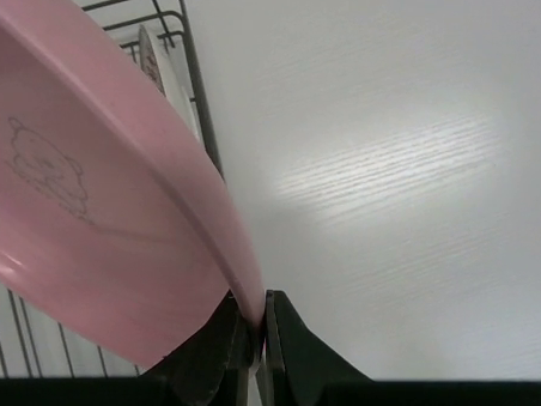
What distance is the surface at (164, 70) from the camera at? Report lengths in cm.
about 37.5 cm

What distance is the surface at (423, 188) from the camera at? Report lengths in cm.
about 42.7 cm

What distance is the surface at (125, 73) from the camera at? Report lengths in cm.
about 9.4 cm

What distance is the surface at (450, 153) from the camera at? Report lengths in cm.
about 42.7 cm

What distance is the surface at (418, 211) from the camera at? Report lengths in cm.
about 42.7 cm

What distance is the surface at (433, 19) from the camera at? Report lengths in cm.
about 43.0 cm

